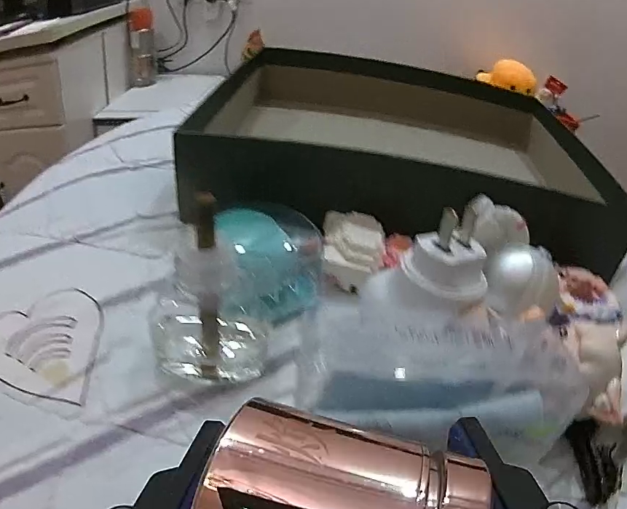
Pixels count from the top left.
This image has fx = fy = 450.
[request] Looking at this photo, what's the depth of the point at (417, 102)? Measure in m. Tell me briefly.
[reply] Along the camera's viewing axis, the point at (417, 102) is 0.423 m out.
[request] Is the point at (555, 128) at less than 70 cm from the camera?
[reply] yep
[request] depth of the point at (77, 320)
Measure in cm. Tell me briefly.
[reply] The point at (77, 320) lies at roughly 18.3 cm from the camera.
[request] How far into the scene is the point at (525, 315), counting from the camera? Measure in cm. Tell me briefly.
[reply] The point at (525, 315) is at a depth of 18.6 cm.
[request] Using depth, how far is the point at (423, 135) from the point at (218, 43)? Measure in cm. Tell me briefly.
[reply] The 3D distance between the point at (423, 135) and the point at (218, 43) comes to 119.4 cm.
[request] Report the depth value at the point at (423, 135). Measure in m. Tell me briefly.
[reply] The point at (423, 135) sits 0.402 m from the camera.
